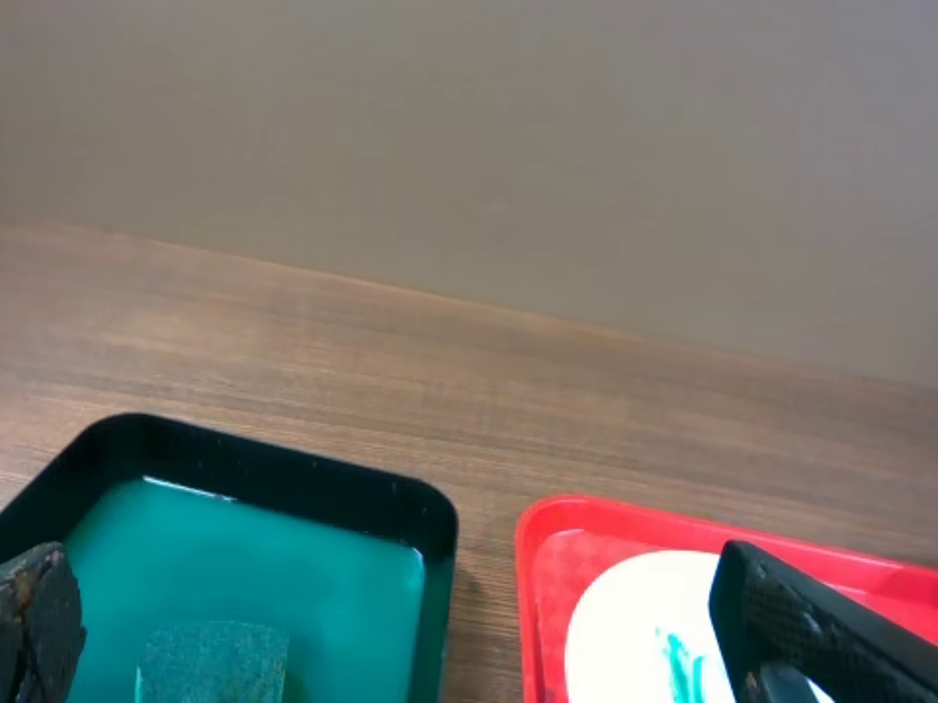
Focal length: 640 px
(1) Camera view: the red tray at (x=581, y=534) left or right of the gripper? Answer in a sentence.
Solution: In this image, the red tray sits on the gripper's right.
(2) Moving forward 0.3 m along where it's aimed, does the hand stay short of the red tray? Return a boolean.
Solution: false
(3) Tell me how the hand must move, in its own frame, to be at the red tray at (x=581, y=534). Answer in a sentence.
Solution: The fingertips will meet the red tray at (x=581, y=534) after a gripper-frame move of 0.102 m to the right, 0.176 m down and 0.205 m forward.
